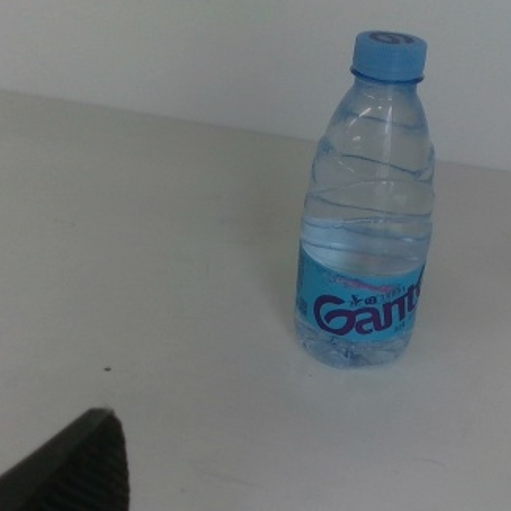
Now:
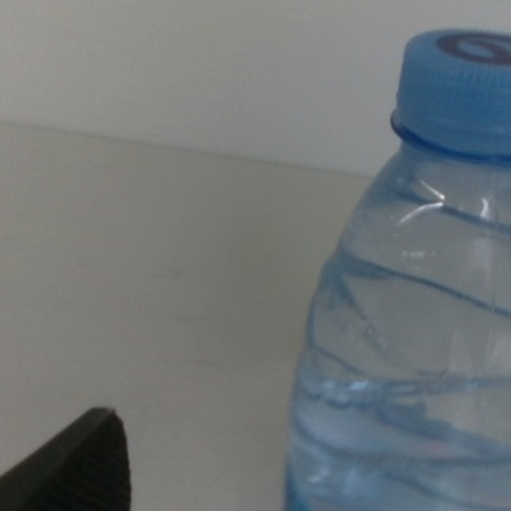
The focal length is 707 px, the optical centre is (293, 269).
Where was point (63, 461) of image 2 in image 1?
on the gripper
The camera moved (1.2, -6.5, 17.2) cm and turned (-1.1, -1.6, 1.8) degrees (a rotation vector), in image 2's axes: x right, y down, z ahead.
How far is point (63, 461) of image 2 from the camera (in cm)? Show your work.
In image 1: it moves with the camera, so can't triangulate
Depth ≈ 9.5 cm
